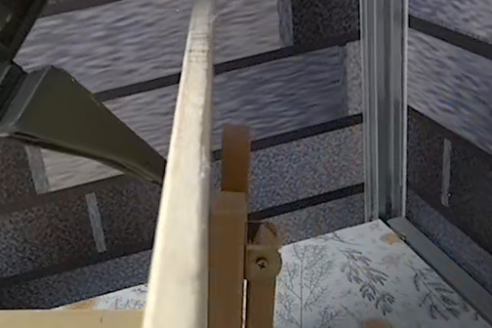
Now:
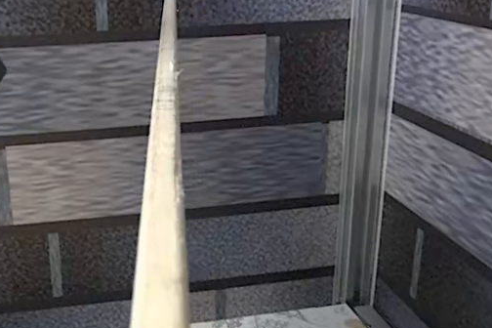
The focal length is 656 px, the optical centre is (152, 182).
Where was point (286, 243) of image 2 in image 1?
[315, 167]
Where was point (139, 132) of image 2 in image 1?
[160, 82]
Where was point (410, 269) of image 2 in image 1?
[440, 179]
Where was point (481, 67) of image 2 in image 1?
out of view
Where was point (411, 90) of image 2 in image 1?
[426, 2]
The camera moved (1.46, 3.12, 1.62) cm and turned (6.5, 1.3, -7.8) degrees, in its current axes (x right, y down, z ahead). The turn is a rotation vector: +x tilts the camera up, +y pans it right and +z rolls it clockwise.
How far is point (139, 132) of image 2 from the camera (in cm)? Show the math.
In image 1: (160, 82)
Lens distortion: small, but non-square pixels can throw off triangulation
Estimated depth ~ 68.2 cm
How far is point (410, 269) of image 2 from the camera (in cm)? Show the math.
In image 1: (440, 179)
Lens distortion: small, but non-square pixels can throw off triangulation
Estimated depth ~ 66.9 cm
